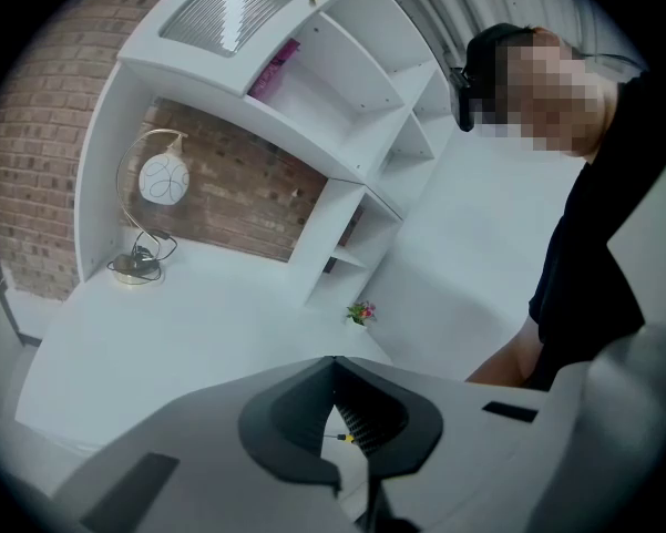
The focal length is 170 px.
For the spot at pixel (309, 139) versus the spot at pixel (325, 323), closer to the camera is the spot at pixel (309, 139).
From the lens, the spot at pixel (349, 269) is about 85.1 cm away.
Along the optical axis, the spot at pixel (403, 204) is offset behind the spot at pixel (208, 275) by 17.4 cm.
Relative to the camera, the spot at pixel (380, 136) sits at a depth of 47.2 cm.
